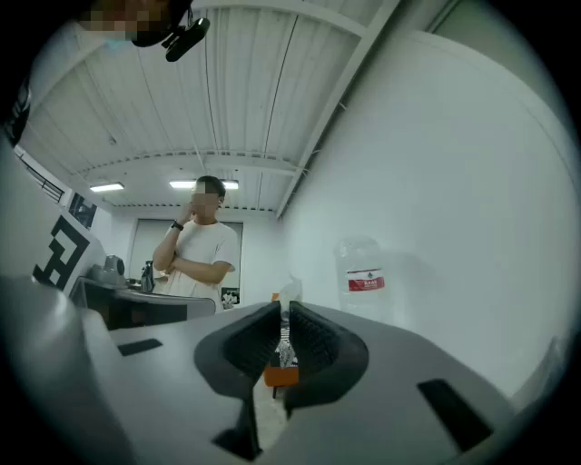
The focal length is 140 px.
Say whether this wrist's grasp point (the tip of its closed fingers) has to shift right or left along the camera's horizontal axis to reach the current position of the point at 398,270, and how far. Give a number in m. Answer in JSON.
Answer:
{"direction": "right", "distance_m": 0.610}

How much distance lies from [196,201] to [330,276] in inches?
51.04

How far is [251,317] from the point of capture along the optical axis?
7.9 cm

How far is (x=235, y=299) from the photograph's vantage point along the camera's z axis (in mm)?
3008

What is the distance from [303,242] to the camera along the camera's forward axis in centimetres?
212.4

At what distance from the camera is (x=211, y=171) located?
2073 mm

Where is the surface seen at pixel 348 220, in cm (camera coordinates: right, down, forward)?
(50.2, -11.0, 112.2)

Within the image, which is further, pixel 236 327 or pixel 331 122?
pixel 331 122

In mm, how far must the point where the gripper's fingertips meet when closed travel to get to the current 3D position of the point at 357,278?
629

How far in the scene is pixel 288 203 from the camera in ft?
10.542

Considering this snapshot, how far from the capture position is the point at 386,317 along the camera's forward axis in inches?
22.87

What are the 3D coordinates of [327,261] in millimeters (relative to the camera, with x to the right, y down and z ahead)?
(401, 300, 1418)

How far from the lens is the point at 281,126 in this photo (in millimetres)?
1478

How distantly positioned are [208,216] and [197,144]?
1.661 m

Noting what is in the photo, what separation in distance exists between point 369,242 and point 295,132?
1678 millimetres

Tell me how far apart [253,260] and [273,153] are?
2.402m

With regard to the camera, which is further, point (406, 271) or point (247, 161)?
point (247, 161)

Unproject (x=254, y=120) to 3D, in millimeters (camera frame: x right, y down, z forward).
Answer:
(-423, -1366, 1362)

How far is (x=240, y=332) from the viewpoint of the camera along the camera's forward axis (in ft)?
0.199

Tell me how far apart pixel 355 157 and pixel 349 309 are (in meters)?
1.140

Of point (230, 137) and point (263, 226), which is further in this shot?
point (263, 226)

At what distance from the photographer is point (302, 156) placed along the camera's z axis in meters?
1.745

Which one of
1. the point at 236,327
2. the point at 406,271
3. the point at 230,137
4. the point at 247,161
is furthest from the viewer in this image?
the point at 247,161

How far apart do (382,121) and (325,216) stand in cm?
105.2

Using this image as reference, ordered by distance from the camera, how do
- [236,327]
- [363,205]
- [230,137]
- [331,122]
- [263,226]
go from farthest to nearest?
1. [263,226]
2. [230,137]
3. [331,122]
4. [363,205]
5. [236,327]

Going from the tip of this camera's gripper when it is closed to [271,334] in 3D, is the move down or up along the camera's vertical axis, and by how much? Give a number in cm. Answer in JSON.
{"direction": "down", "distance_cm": 2.5}

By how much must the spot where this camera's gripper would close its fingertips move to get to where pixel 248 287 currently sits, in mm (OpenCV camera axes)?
(-974, 1241, 2955)
